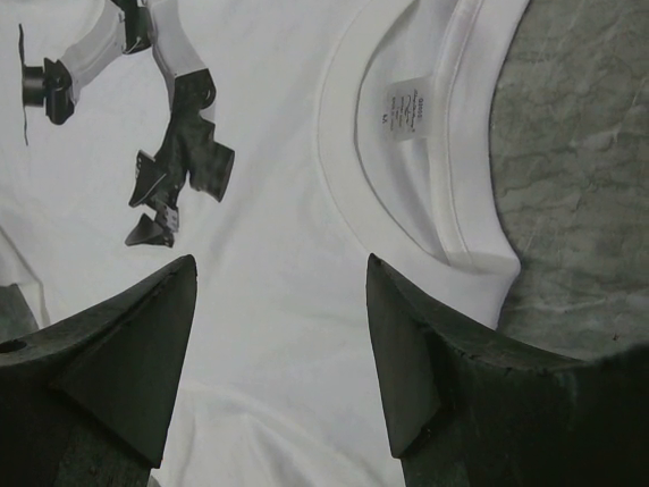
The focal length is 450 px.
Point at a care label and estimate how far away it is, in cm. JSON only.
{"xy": [405, 112], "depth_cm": 22.4}
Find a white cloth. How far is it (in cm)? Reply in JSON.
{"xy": [304, 30], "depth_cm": 25.3}
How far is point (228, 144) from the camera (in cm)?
29.5
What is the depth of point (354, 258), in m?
0.249
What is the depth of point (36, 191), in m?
0.455
